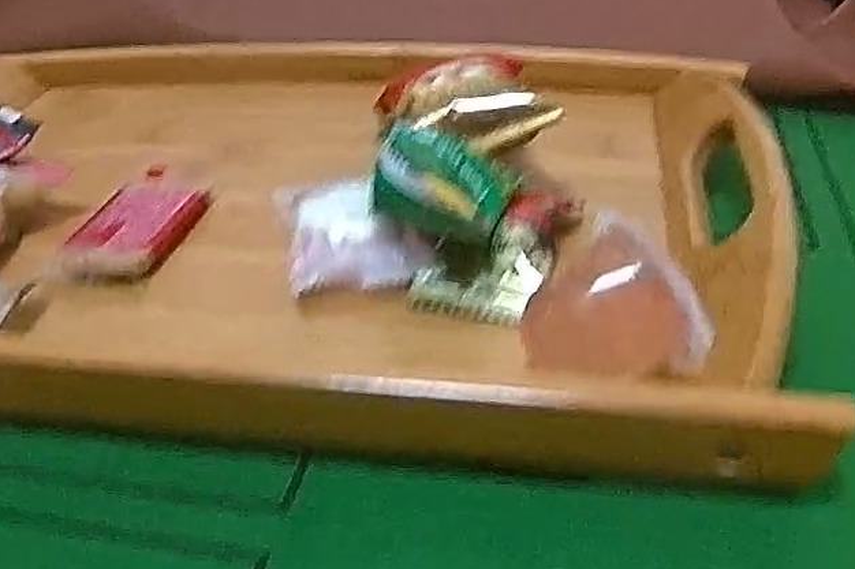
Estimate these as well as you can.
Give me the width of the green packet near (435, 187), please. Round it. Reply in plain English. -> It's about 4 cm across.
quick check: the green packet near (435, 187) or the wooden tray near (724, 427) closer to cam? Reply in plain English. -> The wooden tray, I think.
